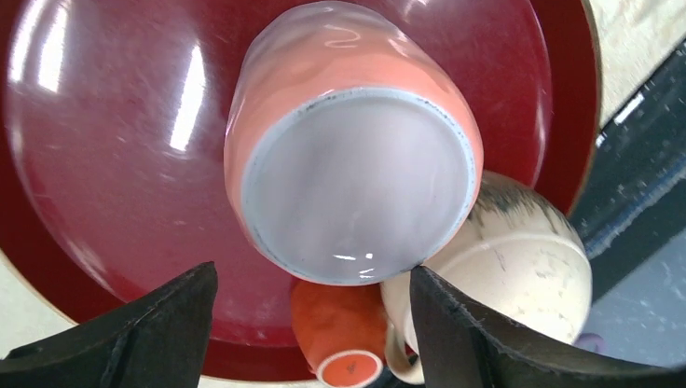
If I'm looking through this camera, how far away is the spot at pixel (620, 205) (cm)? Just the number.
25.8
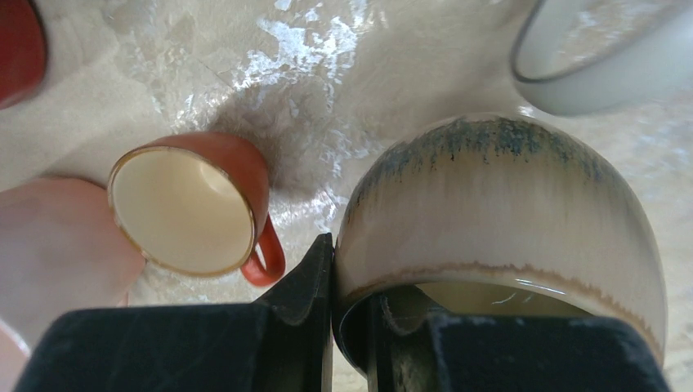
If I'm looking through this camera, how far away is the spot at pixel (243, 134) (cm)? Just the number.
18.6
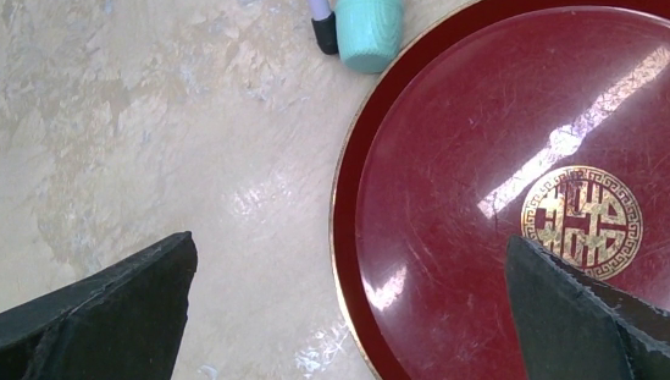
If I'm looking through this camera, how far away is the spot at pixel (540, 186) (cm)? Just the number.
31.6
